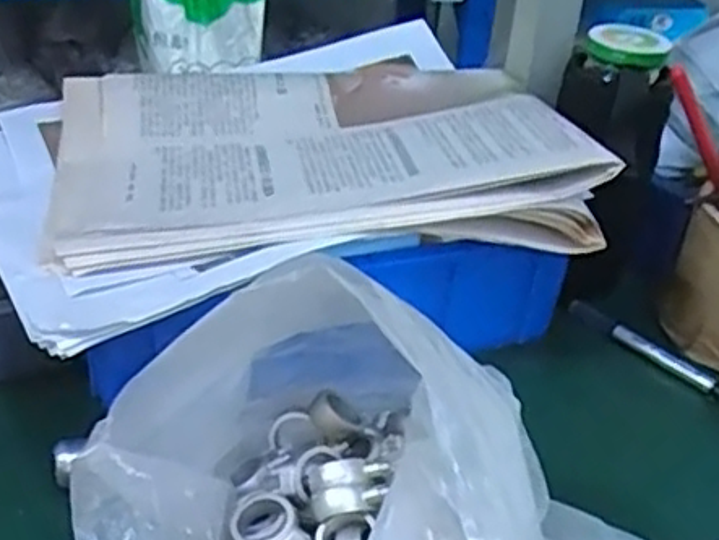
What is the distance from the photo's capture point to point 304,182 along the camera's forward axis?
1.530 feet

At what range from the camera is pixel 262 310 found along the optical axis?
319mm

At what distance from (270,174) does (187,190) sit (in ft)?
0.149

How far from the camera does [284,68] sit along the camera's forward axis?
0.589m

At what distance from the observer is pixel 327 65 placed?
0.604 m

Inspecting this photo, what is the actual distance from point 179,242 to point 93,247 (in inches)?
1.58

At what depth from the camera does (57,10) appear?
2.193 meters

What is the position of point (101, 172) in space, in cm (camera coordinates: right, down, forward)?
(-14.0, -5.3, 49.0)

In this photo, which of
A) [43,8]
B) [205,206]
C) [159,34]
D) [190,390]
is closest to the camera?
[190,390]

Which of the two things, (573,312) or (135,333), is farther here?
(573,312)

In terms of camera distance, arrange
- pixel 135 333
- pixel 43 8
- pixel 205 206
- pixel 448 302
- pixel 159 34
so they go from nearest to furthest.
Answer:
pixel 135 333 → pixel 205 206 → pixel 448 302 → pixel 159 34 → pixel 43 8

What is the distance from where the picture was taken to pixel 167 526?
1.033 ft

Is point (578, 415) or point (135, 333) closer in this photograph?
point (135, 333)

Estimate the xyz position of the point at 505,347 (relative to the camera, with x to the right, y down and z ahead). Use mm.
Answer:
(89, 47, 550)

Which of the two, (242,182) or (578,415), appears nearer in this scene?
(242,182)

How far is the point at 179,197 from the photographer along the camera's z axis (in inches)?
18.15

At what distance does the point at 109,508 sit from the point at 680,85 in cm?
35.9

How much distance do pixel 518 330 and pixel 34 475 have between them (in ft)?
0.914

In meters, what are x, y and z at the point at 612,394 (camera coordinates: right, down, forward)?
(0.152, 0.075, 0.542)

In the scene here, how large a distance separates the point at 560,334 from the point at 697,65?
0.211 meters

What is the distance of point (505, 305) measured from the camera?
1.695 ft

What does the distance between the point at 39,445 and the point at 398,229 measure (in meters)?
0.205

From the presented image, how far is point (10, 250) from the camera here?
0.442m
